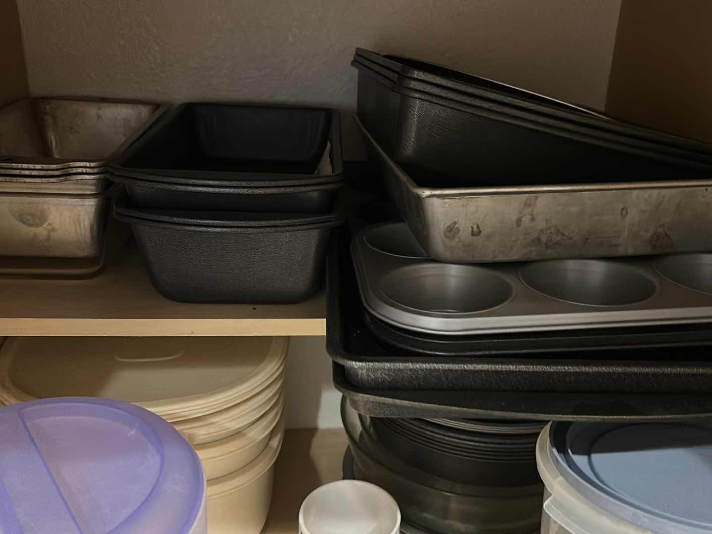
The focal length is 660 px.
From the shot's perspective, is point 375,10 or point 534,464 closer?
point 534,464

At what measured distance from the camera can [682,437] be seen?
0.64m

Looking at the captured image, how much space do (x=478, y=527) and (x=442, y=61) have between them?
667 millimetres

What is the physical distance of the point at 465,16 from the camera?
98 centimetres

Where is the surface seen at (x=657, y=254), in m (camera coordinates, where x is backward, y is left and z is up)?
(-0.73, -0.34, 0.01)

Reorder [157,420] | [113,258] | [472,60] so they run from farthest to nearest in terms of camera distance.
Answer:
[472,60], [113,258], [157,420]

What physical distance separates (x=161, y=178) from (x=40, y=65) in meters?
0.46

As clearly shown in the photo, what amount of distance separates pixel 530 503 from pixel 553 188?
1.22 ft

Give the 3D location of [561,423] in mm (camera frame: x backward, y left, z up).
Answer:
(-638, -201, -153)

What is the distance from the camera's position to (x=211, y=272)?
71 cm

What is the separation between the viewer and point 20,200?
2.35 ft

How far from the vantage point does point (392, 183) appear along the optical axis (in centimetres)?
76

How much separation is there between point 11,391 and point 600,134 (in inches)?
27.9

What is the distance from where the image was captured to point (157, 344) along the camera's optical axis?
880mm

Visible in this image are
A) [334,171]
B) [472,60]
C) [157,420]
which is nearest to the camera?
[157,420]

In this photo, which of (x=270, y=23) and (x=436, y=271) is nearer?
(x=436, y=271)

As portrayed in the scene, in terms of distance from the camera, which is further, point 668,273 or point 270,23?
point 270,23

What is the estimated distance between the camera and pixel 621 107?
1009 millimetres

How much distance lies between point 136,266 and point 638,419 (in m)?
0.60

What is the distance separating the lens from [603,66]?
3.41ft

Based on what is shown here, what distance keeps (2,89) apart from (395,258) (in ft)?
1.95

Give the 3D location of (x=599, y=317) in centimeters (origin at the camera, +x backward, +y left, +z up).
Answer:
(-62, -23, -5)

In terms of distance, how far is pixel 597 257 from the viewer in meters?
0.72
